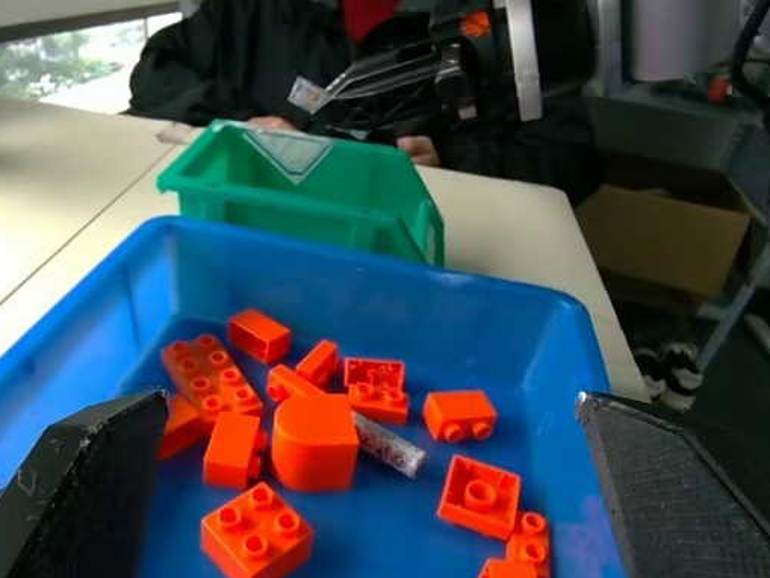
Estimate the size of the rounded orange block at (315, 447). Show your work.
Physical span ≈ 4.0 cm
Edge pixels: (315, 395), (315, 490)
Span in the image = 490 − 395 = 95 px
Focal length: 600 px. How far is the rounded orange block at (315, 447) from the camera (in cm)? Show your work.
Distance from the camera = focal length × physical span ÷ span in the image = 600 × 4.0 ÷ 95 = 25.3 cm
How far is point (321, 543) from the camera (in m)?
0.233
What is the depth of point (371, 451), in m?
0.267
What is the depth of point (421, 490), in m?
0.260
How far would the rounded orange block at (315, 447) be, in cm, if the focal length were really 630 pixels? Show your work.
Distance from the camera = focal length × physical span ÷ span in the image = 630 × 4.0 ÷ 95 = 26.5 cm
